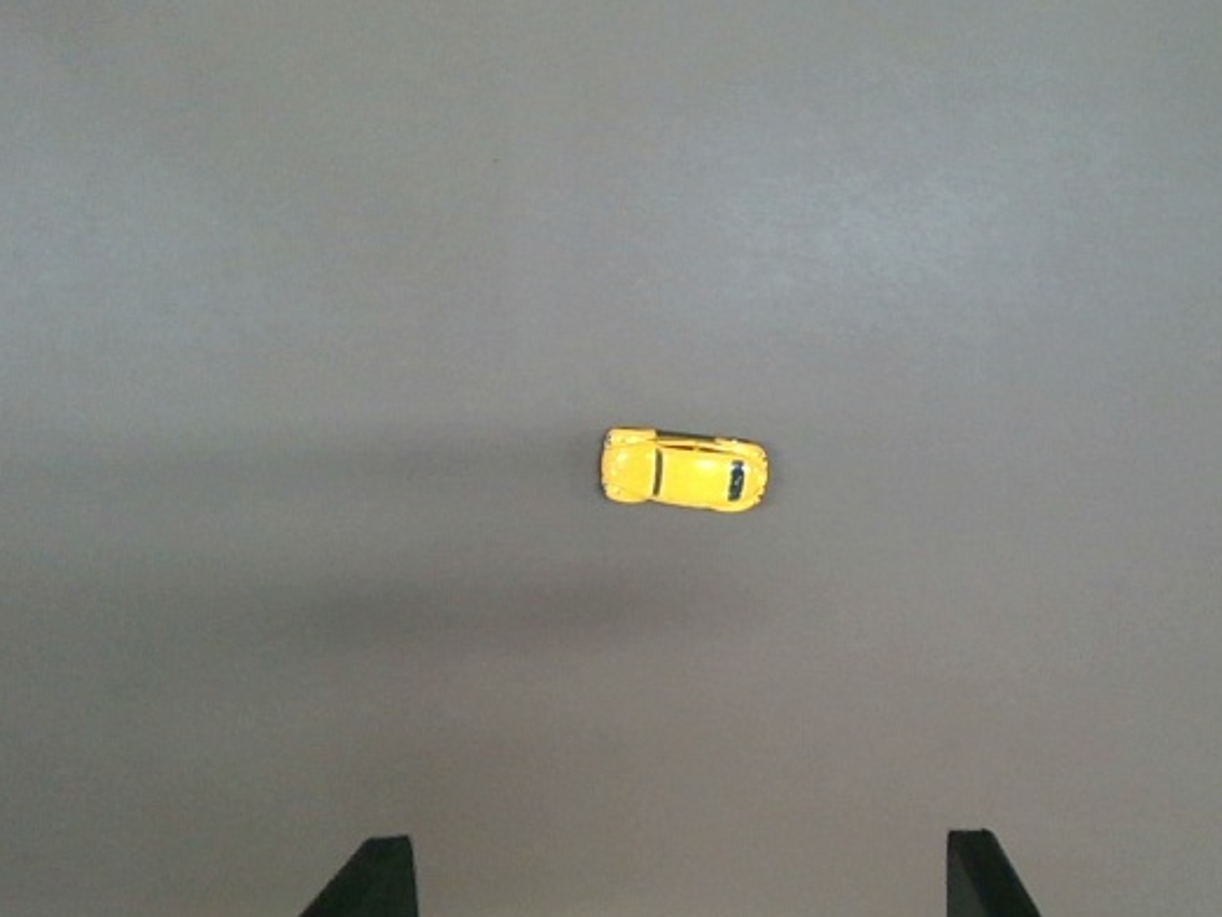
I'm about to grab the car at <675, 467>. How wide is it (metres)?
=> Approximately 0.047 m.
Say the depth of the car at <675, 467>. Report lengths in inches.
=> Close to 22.5 in.
